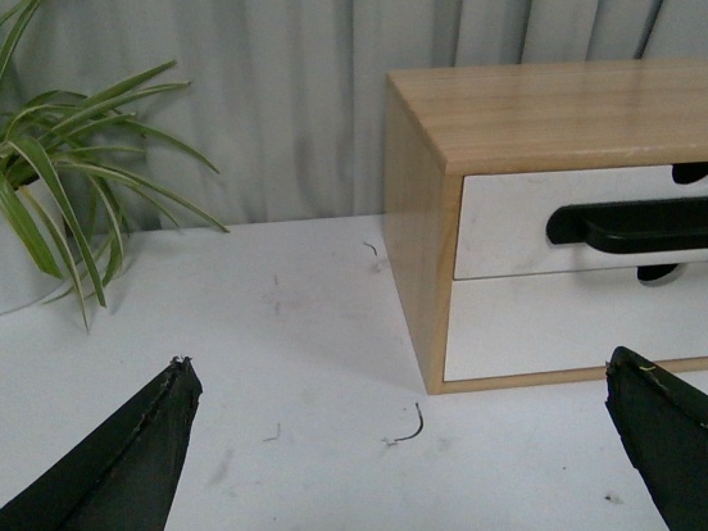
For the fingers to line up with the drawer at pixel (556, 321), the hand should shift 16 centimetres to the right.
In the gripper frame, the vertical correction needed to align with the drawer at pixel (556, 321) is 18 centimetres down.
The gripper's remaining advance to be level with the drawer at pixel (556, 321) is 23 centimetres.
